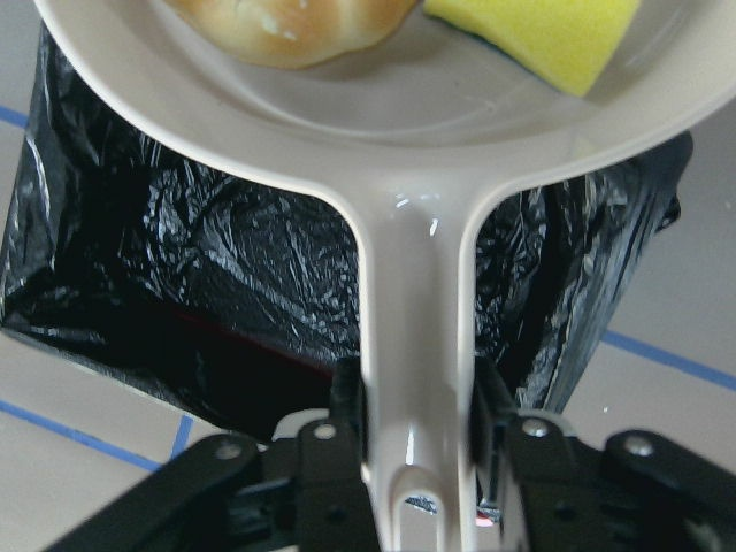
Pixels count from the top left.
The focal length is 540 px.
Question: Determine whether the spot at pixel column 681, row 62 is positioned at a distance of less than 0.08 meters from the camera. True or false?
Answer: False

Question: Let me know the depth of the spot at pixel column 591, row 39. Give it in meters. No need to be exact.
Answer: Roughly 0.16 meters

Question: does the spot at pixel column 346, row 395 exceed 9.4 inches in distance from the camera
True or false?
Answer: False

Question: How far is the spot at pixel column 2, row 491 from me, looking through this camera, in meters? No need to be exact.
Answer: Roughly 0.48 meters

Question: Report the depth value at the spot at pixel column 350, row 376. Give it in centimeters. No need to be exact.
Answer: Roughly 15 centimeters

